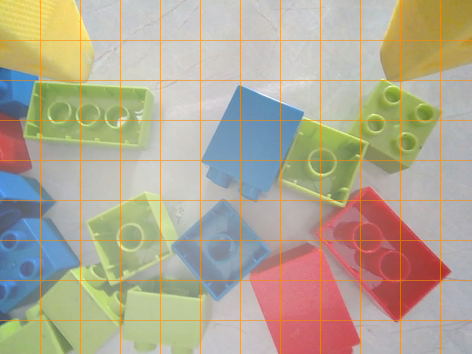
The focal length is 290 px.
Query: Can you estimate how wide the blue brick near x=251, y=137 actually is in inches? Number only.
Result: 1.3
